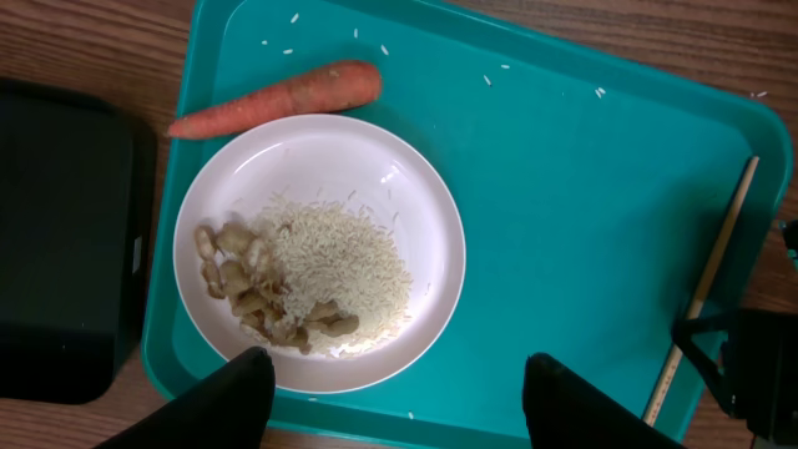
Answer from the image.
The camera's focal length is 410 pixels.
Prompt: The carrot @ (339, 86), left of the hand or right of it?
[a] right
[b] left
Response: [b] left

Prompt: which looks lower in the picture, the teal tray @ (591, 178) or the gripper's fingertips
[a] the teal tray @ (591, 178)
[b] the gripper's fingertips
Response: [b] the gripper's fingertips

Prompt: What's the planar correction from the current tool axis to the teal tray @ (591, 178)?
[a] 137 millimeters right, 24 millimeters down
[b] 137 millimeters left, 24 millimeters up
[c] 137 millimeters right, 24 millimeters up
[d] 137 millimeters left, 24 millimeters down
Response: [a] 137 millimeters right, 24 millimeters down

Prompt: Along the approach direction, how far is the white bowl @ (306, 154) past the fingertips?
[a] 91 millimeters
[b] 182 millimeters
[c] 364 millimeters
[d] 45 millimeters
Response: [b] 182 millimeters

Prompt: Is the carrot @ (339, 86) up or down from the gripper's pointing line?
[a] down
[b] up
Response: [b] up

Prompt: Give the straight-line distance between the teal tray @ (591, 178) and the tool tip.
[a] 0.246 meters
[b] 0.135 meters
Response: [a] 0.246 meters

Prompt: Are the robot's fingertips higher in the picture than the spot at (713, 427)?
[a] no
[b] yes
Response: [b] yes

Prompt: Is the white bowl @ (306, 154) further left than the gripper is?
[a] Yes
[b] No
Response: [a] Yes

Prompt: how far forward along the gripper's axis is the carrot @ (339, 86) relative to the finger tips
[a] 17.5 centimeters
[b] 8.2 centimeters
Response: [a] 17.5 centimeters

